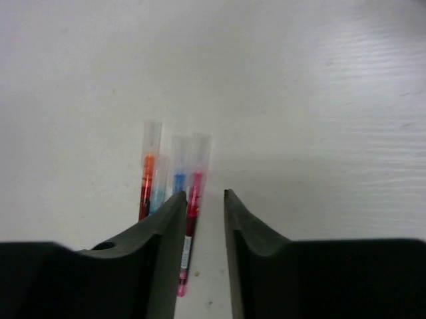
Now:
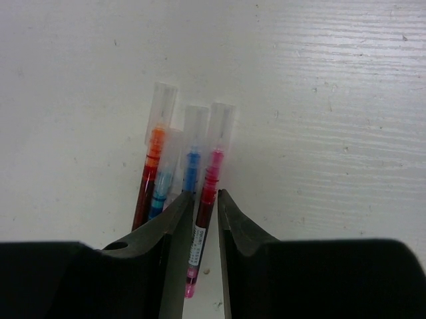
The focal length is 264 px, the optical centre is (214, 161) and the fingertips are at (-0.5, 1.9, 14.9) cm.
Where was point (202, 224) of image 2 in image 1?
[187, 233]
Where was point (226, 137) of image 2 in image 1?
[203, 160]
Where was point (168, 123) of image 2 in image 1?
[157, 151]
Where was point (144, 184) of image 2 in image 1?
[142, 201]
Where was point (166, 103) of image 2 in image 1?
[153, 135]
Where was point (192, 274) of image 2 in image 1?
[181, 275]
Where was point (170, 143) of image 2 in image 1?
[160, 166]
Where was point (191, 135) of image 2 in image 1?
[177, 160]
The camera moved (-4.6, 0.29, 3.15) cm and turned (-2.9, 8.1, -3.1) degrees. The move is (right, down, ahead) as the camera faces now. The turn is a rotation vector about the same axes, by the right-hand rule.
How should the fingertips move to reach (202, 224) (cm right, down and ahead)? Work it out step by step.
Match in image 1: (187, 233)
Lens distortion: small
Without the rotation = (187, 233) rotated by (2.9, -8.1, 3.1) degrees = (145, 218)
Parallax in x = 145 − 202 = -57 px
Pixels from centre = 145 − 214 = -69 px
Depth = (focal length × move right − pixels from centre × move ahead) / parallax = (264 × (-4.6) − (-69) × 3.15) / (-57) = (-1214.4 − (-217.35)) / (-57) = -997.05 / (-57) = 17.5 cm
Right of the camera = (x − centre x) × depth / focal length = (202 − 214) × 17.5 / 264 = -0.8 cm
Down from the camera = (y − centre y) × depth / focal length = (224 − 161) × 17.5 / 264 = 4.2 cm
From the fingertips = (right, down, depth) − fingertips = (-0.8, 4.2, 17.5) − (-0.5, 1.9, 14.9) = (-0.3, 2.3, 2.6) cm
Between the fingers? no
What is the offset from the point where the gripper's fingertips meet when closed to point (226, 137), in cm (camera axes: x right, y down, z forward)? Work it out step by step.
Match in image 1: (203, 160)
Lens distortion: small
Without the rotation = (203, 160) rotated by (2.9, -8.1, 3.1) degrees = (166, 145)
Parallax in x = 166 − 226 = -60 px
Pixels from centre = 166 − 214 = -48 px
Depth = (focal length × move right − pixels from centre × move ahead) / parallax = (264 × (-4.6) − (-48) × 3.15) / (-60) = (-1214.4 − (-151.2)) / (-60) = -1063.2 / (-60) = 17.7 cm
Right of the camera = (x − centre x) × depth / focal length = (226 − 214) × 17.7 / 264 = 0.8 cm
Down from the camera = (y − centre y) × depth / focal length = (137 − 161) × 17.7 / 264 = -1.6 cm
From the fingertips = (right, down, depth) − fingertips = (0.8, -1.6, 17.7) − (-0.5, 1.9, 14.9) = (1.3, -3.5, 2.8) cm
Between the fingers? no
